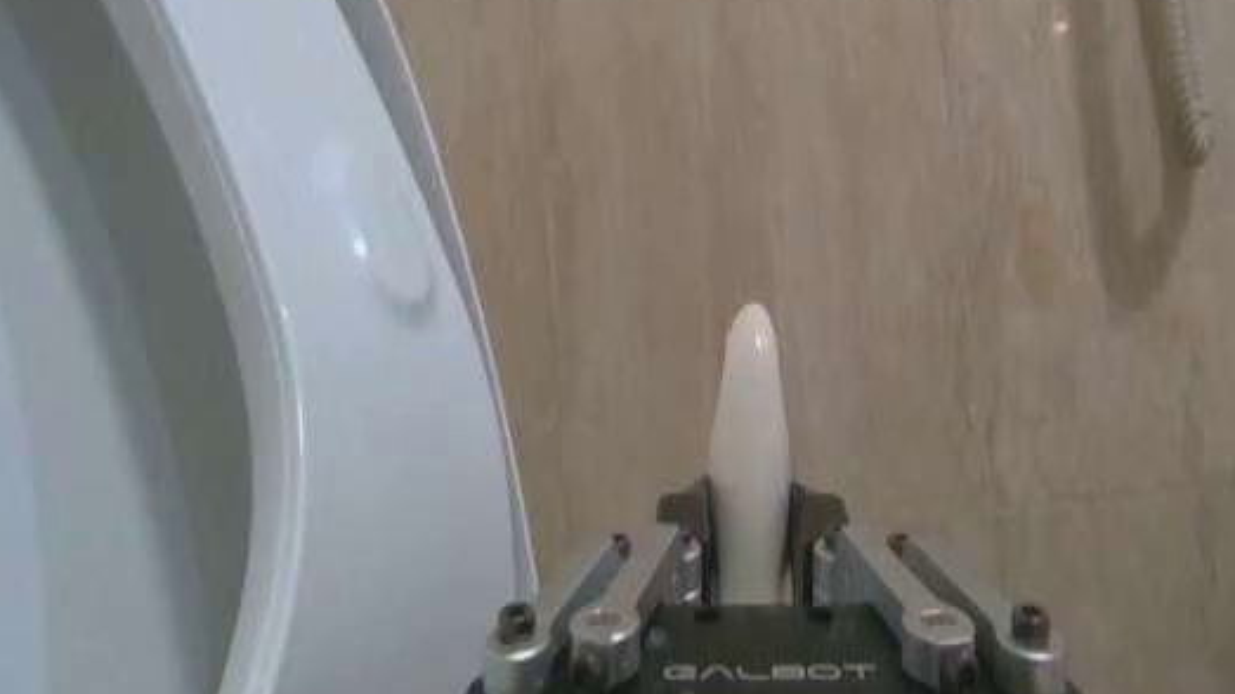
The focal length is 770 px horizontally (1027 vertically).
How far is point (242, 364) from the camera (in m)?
0.185
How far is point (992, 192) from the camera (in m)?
0.512
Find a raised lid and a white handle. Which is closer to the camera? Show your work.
Raised lid: at (102, 298), depth ≈ 18.8 cm
White handle: at (749, 395), depth ≈ 20.9 cm
Depths: 18.8 < 20.9
Closer: raised lid
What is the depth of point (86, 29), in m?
0.195
